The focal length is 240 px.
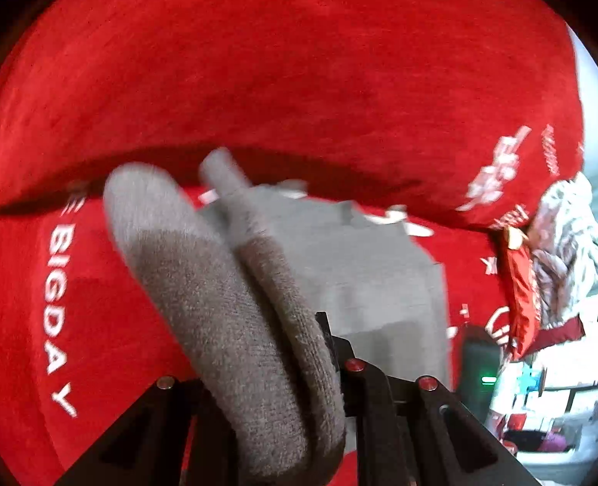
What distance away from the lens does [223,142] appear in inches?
7.47

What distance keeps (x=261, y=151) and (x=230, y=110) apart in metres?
0.057

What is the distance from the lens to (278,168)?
237mm

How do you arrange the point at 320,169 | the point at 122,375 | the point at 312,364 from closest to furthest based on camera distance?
1. the point at 312,364
2. the point at 122,375
3. the point at 320,169

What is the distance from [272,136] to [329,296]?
16.4 centimetres

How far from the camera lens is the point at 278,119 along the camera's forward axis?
175 mm

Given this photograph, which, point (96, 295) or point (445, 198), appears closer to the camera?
point (96, 295)

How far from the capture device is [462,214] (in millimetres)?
380

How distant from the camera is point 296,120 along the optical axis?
0.586ft

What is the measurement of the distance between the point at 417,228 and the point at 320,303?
0.801 ft

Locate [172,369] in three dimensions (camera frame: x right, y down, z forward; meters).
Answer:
(-0.116, 0.114, 0.172)

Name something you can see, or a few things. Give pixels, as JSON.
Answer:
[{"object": "grey garment", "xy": [353, 272]}, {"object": "red cloth", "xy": [257, 91]}]

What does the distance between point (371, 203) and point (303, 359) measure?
28.4 cm

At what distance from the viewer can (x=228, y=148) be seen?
0.197m

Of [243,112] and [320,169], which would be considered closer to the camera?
[243,112]

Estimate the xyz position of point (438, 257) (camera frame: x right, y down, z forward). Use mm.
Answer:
(258, 25, 384)

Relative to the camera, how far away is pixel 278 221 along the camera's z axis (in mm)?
256

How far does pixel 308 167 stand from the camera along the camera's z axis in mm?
241
